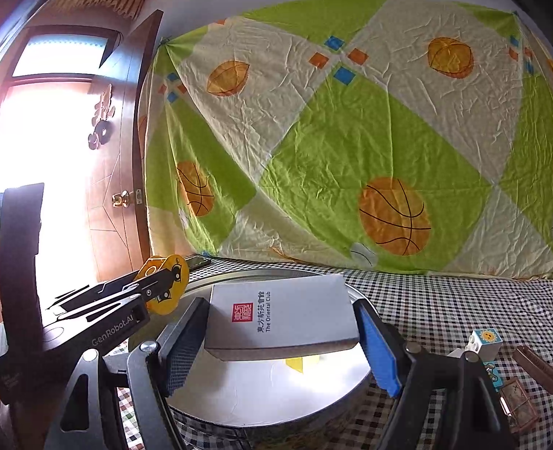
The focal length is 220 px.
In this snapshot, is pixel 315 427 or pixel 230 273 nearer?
pixel 315 427

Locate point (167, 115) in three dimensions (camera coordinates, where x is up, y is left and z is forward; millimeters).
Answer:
(365, 354, 609)

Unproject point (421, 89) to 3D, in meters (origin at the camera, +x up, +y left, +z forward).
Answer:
(0.286, -0.295, 0.326)

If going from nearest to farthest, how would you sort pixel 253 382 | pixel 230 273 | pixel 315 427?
pixel 315 427 → pixel 253 382 → pixel 230 273

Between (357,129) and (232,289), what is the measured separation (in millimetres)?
410

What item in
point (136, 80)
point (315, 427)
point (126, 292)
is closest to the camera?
point (315, 427)

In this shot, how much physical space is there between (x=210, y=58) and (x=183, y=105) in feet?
0.555

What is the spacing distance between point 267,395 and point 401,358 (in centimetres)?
16.7

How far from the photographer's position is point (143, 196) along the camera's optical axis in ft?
2.332

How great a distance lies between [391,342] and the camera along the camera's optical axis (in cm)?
6.8

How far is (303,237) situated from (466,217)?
0.375 m

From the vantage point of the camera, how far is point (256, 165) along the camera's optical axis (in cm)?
51.8

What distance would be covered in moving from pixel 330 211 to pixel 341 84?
0.284 metres

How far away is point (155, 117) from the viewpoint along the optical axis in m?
0.622

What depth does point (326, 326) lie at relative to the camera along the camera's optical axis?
94 mm

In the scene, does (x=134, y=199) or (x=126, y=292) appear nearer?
(x=126, y=292)

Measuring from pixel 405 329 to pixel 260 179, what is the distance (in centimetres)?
43.2

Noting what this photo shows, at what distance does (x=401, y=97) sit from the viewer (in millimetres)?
350

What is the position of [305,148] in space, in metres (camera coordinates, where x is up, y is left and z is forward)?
(0.163, -0.061, 0.457)

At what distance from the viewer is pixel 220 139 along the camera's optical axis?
1.812ft

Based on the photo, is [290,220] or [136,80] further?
[136,80]

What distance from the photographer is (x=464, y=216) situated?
1.099 ft

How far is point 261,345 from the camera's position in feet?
0.298
